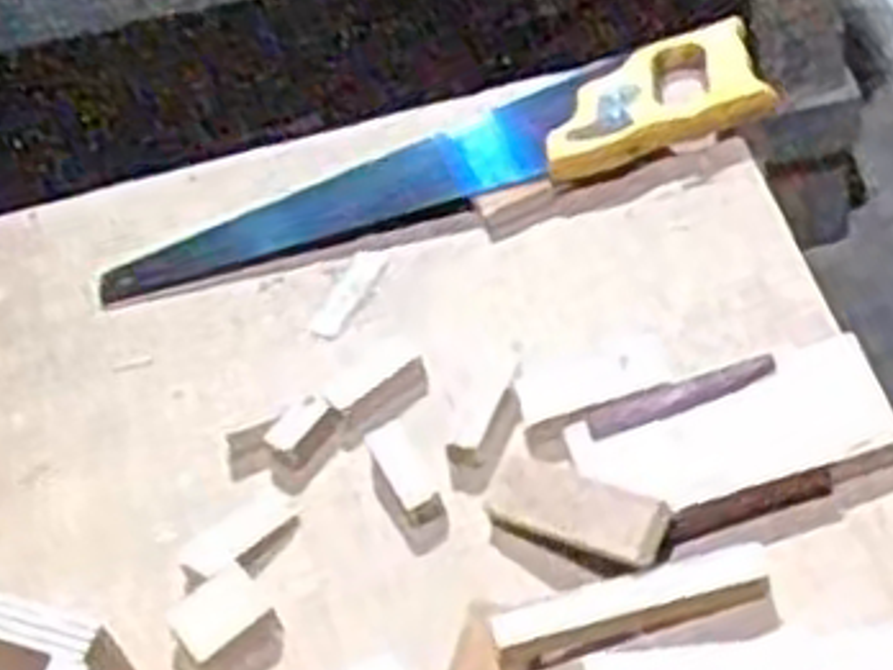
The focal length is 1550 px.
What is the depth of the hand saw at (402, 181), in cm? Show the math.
Opposite edges: (100, 293), (754, 65)
Real size ~ 41.4 cm
Size in the image = sqrt((754 - 100)**2 + (293 - 65)**2) = 693 px
Depth = focal length * real size / size in the image = 1550 * 41.4 / 693 = 92.6 cm
